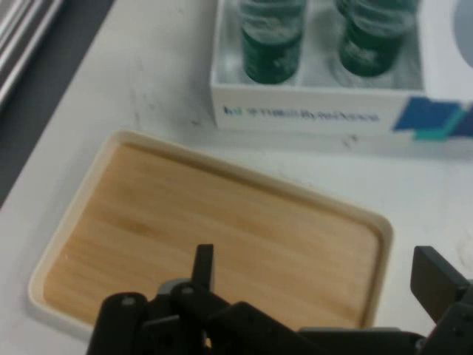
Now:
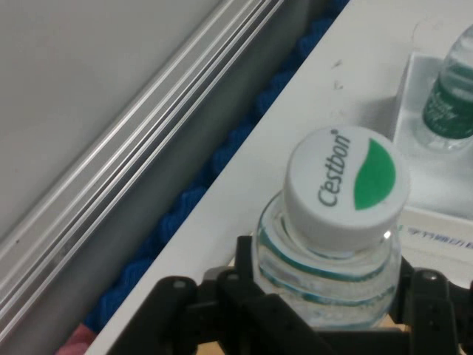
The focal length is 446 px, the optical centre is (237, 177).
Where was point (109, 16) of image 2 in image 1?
out of view
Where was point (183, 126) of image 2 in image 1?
[29, 60]
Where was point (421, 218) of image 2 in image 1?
[252, 96]
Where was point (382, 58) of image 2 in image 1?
out of view
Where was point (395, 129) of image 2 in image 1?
[219, 14]
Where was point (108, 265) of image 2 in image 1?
out of view
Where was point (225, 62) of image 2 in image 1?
out of view
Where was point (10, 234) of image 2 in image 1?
out of view
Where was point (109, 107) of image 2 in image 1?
out of view
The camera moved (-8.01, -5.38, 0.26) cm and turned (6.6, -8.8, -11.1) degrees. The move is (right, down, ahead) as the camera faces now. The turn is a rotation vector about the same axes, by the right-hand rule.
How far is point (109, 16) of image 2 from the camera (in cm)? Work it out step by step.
Match in image 1: out of view, so can't triangulate
Depth ≈ 55.2 cm
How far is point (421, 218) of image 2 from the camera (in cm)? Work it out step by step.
Match in image 1: (252, 96)
Lens distortion: small
Corrected for the turn = (252, 96) rotated by (-6.6, 8.8, 11.1) degrees = (331, 158)
Shift in x = 331 - 421 = -90 px
Pixels from centre = 331 - 237 = 94 px
Depth = (focal length * move right - pixels from centre * move ahead) / shift = (446 * (-8.01) - 94 * 0.26) / (-90) = (-3572.46 - 24.44) / (-90) = -3596.9 / (-90) = 40.0 cm
